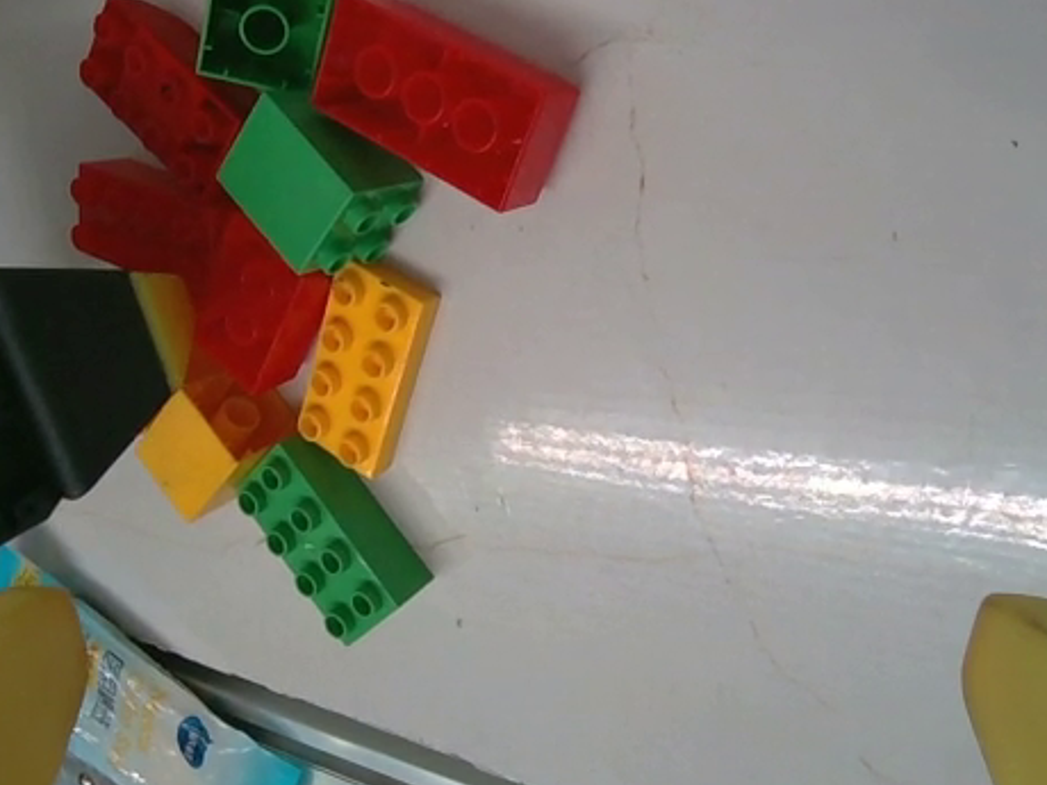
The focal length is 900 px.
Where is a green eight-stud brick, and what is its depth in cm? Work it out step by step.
Pixel: (328, 538)
Endpoints: (271, 453), (389, 615)
Span in pixels = √((389 - 271)² + (615 - 453)²) = 200 px
Real span ≈ 6.2 cm
Distance = focal length · real span / span in pixels = 900 · 6.2 / 200 = 27.9 cm
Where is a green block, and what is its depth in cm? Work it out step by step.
Pixel: (319, 178)
Endpoints: (235, 140), (391, 243)
Span in pixels = √((391 - 235)² + (243 - 140)²) = 187 px
Real span ≈ 5.0 cm
Distance = focal length · real span / span in pixels = 900 · 5.0 / 187 = 24.1 cm
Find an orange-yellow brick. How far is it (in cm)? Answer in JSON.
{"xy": [367, 365], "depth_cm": 26.2}
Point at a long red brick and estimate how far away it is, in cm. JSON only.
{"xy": [449, 96], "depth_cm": 21.6}
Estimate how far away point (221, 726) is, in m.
0.347
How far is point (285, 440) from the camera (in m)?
0.282
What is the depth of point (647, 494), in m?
0.239
